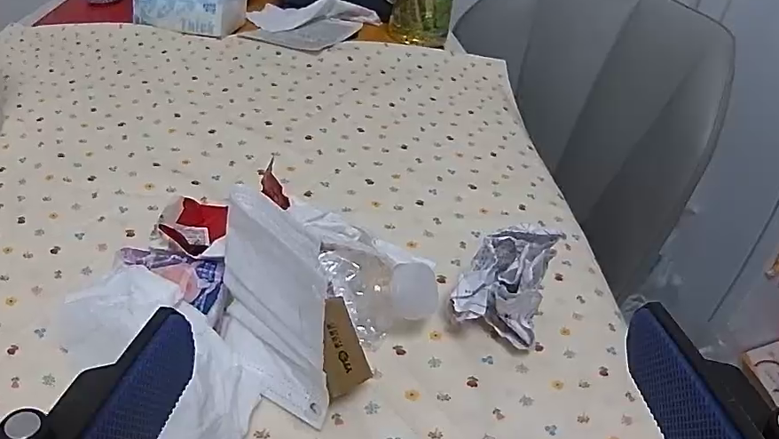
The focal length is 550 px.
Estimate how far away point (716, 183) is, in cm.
118.2
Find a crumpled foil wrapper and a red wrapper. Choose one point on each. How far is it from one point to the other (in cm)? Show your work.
Crumpled foil wrapper: at (507, 278), depth ≈ 31.4 cm
Red wrapper: at (192, 220), depth ≈ 35.7 cm
Offset across the image ≈ 21.0 cm
Depth offset = 35.7 − 31.4 = 4.3 cm
Straight-line distance = √(offset across the image² + depth offset²) = √(21.0² + 4.3²) = 21.4 cm
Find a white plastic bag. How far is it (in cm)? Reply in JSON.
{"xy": [208, 403], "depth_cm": 22.6}
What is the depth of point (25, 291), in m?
0.274
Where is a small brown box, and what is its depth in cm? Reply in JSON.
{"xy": [344, 354], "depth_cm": 25.7}
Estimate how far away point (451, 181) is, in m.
0.476
